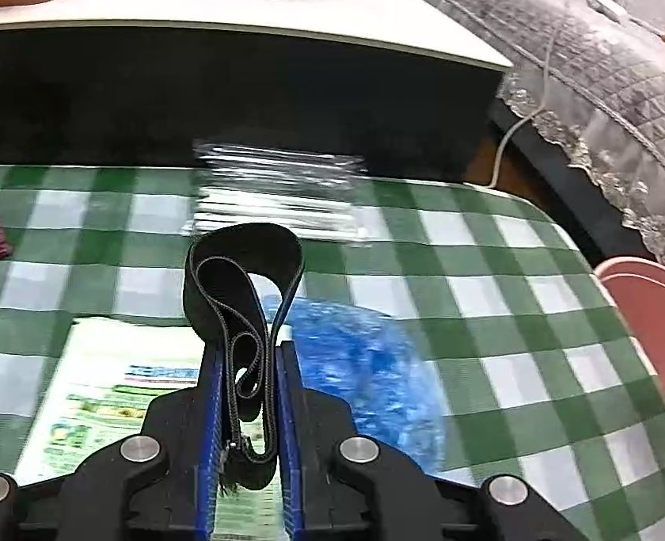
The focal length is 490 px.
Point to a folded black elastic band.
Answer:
(244, 288)

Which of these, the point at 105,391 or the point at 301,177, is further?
the point at 301,177

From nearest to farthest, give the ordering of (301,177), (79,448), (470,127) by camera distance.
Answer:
(79,448)
(301,177)
(470,127)

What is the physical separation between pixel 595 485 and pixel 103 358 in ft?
0.766

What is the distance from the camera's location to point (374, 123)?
0.302m

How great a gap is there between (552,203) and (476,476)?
948 mm

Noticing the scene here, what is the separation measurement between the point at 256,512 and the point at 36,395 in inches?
3.95

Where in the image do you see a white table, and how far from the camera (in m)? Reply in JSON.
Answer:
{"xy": [125, 27], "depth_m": 0.224}

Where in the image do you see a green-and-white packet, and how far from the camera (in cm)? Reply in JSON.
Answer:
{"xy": [109, 415], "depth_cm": 16.9}

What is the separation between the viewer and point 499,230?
0.321 metres

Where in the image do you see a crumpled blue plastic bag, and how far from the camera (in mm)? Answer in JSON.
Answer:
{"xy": [362, 375], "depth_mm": 194}

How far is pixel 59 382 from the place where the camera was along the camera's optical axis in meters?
0.174

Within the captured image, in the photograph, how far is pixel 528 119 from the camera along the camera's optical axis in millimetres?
999

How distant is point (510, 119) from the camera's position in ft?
3.523

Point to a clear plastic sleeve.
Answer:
[279, 193]

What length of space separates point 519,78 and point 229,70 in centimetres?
96.4

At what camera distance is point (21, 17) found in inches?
8.18

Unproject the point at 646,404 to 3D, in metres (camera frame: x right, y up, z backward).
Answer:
(0.186, -0.079, -0.234)

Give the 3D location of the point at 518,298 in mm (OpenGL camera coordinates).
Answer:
(112, -18, -277)

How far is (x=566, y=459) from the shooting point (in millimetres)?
202

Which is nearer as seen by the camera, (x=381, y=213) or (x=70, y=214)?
(x=70, y=214)

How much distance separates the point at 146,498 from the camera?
0.064 m
